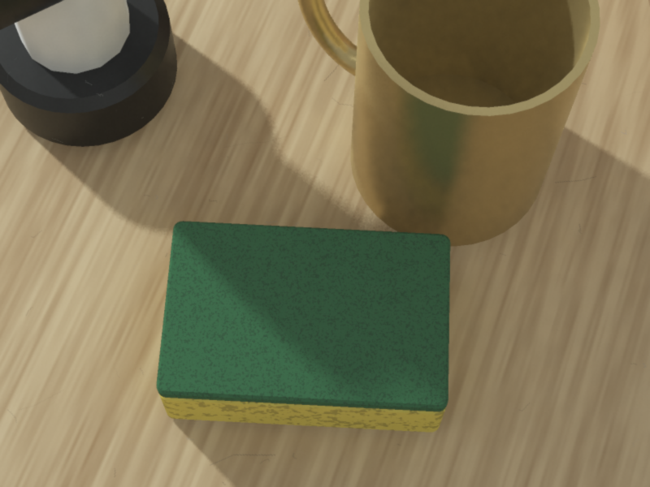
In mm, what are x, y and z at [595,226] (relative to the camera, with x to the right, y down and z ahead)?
(105, -7, 485)

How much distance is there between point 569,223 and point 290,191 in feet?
0.359

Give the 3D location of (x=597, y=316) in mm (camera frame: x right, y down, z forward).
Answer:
(103, 27, 470)

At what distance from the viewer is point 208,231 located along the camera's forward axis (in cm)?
44.5

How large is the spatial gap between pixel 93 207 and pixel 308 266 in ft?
0.323

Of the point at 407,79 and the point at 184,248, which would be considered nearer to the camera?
the point at 184,248

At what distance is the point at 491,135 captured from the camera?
398 millimetres

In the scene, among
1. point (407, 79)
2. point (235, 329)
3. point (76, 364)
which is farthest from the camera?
point (407, 79)

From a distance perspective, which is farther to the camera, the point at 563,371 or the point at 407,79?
the point at 407,79

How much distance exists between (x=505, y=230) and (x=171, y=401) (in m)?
0.146

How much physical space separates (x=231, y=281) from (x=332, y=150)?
0.086 metres

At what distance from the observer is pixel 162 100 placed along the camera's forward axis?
495 mm

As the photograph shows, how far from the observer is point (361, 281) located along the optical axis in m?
0.438

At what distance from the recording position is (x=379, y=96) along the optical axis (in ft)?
1.340

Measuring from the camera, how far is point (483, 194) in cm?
43.9

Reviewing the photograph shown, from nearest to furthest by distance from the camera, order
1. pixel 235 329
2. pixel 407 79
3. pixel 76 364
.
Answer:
pixel 235 329 → pixel 76 364 → pixel 407 79

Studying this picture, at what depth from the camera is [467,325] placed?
1.536 ft

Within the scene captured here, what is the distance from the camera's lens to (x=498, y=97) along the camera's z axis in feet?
1.647

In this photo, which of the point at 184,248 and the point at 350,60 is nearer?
the point at 184,248

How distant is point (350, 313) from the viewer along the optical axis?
43.3 centimetres

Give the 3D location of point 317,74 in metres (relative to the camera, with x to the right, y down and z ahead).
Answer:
(-0.003, -0.069, 0.510)

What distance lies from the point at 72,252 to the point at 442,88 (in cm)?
16.0

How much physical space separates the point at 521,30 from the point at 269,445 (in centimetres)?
17.8
